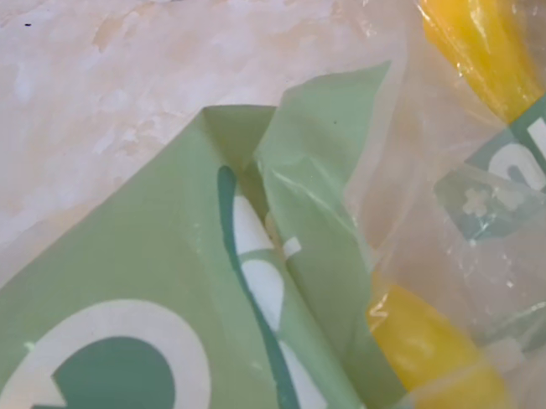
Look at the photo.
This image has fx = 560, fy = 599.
### How far is the spot at [317, 401] from where the picture was taken? (in m) Digits only.
0.108

### In this image, is the spot at [183, 389] over 0.3 m away from the camera?
No.

### What distance is the spot at [209, 218] from the camera at? (in m) Digits only.
0.131

### depth of the spot at [501, 41]
(in m) Digits only.
0.156

